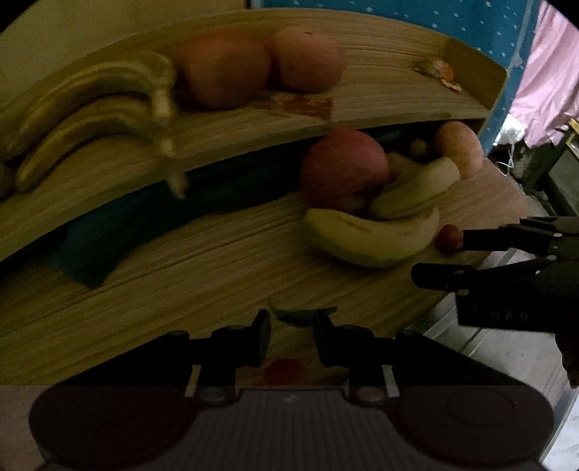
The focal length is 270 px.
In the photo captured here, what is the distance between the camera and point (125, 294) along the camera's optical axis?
0.172 m

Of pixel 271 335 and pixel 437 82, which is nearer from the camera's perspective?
pixel 271 335

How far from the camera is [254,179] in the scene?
0.653 feet

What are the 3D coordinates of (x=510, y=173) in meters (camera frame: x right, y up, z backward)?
(1.614, 0.577, -1.431)

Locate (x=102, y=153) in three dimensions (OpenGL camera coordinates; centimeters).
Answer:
(-13.8, 7.1, -15.0)

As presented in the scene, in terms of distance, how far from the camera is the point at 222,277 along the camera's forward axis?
0.187 metres

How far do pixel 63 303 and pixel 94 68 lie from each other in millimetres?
184

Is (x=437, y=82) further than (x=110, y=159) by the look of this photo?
Yes

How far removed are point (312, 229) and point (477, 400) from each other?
0.139m

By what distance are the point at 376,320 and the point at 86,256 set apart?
0.214m

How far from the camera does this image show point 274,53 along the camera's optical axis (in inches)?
6.54

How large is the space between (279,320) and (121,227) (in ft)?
0.418

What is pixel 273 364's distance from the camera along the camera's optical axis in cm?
15.9

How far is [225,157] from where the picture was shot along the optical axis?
0.552ft

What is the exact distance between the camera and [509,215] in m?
0.246

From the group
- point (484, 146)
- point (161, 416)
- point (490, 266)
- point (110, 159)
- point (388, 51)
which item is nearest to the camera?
point (161, 416)

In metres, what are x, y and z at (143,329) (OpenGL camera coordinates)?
(-0.103, -0.054, -0.162)

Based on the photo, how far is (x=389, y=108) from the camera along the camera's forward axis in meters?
0.206

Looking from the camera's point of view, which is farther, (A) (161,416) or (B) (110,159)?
(B) (110,159)

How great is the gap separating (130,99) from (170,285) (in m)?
0.139

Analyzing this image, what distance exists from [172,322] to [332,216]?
0.129 m

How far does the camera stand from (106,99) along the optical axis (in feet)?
0.450

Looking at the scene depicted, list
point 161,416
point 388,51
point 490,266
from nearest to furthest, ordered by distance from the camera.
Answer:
point 161,416 < point 490,266 < point 388,51
